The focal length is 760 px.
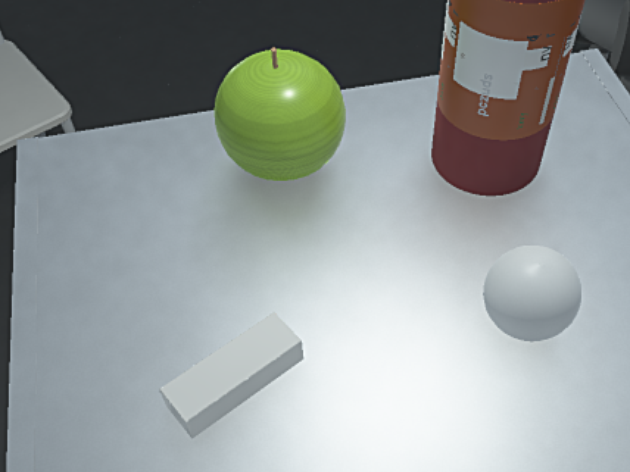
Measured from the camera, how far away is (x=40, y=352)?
351 millimetres

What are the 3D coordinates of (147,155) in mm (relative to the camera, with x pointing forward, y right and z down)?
(430, -92, -44)

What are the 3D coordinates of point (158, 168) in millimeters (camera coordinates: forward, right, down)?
(423, -85, -37)

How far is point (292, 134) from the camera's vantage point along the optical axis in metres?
0.37

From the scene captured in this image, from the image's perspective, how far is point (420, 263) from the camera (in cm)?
37.4

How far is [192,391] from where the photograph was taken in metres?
0.32

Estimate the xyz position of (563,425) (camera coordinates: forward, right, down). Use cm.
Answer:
(31.5, 10.5, 8.1)

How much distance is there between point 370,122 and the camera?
0.44 meters

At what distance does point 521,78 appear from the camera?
34.1 cm

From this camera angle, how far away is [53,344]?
35.3cm

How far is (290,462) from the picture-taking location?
31.0 centimetres

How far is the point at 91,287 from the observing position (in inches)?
14.68

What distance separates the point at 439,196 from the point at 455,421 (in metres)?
0.13
